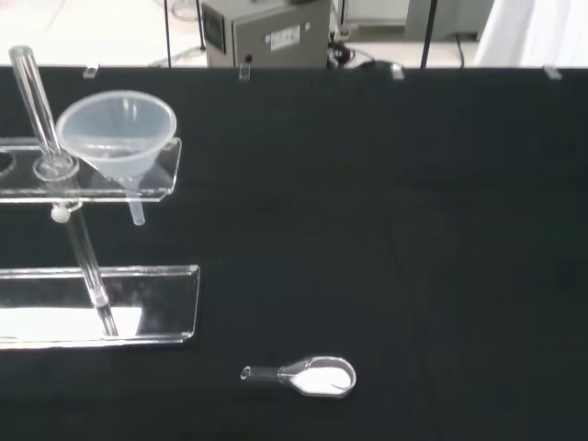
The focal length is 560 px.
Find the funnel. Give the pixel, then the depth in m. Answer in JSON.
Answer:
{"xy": [116, 133], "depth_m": 0.475}

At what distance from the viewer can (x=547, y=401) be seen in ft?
1.725

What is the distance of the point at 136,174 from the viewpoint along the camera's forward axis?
0.452 meters

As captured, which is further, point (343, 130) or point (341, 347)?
point (343, 130)

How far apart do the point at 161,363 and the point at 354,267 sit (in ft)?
0.774

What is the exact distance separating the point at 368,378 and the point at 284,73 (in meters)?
0.612

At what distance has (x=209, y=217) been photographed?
70.1cm

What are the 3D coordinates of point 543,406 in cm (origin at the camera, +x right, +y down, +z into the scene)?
(22.7, 17.1, 52.2)

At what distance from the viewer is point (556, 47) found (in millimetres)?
1388

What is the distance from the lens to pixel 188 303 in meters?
0.596

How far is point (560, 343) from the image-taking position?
576 mm

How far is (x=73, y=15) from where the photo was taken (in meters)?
2.768

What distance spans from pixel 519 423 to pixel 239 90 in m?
0.655

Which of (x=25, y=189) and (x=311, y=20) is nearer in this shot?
(x=25, y=189)

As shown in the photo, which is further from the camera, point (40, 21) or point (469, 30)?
point (40, 21)

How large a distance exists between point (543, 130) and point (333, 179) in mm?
356

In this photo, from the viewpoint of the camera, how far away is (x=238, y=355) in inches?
21.74

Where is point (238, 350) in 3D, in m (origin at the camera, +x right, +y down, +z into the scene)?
(-0.058, 0.128, 0.556)
